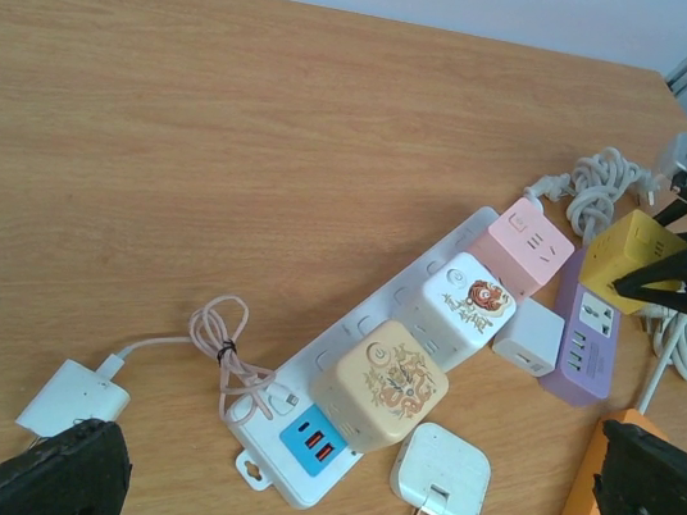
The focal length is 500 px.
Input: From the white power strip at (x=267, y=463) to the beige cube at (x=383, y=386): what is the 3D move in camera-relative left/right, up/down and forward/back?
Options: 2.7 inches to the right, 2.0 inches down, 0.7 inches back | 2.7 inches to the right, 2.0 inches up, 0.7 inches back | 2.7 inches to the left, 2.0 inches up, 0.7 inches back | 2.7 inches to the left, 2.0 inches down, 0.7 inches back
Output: 2.7 inches to the right, 2.0 inches up, 0.7 inches back
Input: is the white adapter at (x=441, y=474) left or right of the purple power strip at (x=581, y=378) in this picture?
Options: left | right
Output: left
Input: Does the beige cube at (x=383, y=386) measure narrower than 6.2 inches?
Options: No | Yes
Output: Yes
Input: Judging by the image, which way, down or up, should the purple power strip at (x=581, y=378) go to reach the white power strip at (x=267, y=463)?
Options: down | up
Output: down
